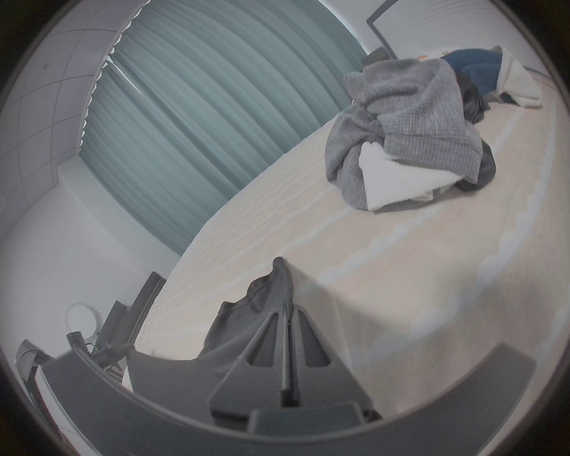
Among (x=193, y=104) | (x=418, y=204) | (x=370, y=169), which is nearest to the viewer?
(x=418, y=204)

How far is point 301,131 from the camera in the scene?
1.16m

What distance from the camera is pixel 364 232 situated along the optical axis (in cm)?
15.0

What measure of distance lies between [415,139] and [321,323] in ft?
0.55

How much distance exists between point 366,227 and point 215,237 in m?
0.64

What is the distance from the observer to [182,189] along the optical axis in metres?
1.52

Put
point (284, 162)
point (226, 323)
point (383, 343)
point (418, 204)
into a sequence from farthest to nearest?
point (284, 162)
point (226, 323)
point (418, 204)
point (383, 343)

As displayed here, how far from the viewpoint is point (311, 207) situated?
256mm

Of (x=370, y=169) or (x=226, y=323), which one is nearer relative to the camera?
(x=370, y=169)

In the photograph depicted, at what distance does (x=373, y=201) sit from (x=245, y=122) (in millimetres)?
1382

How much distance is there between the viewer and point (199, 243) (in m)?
0.88

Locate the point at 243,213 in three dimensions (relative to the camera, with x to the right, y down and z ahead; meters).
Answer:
(-0.158, -0.056, 0.573)

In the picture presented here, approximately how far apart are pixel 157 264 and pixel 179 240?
19.94 inches

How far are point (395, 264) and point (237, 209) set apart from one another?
0.71 m

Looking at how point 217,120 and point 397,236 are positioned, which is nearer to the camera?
point 397,236

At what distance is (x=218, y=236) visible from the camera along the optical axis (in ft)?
2.02

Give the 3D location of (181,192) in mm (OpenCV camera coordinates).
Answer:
(-1185, -411, 1540)

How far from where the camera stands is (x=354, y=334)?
9.4 centimetres

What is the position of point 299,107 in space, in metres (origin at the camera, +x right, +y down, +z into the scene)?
(0.119, -0.978, 1.045)

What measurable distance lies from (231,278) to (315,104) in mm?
1371

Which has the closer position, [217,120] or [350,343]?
[350,343]

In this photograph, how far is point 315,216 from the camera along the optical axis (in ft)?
0.76

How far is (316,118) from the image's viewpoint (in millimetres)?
1085
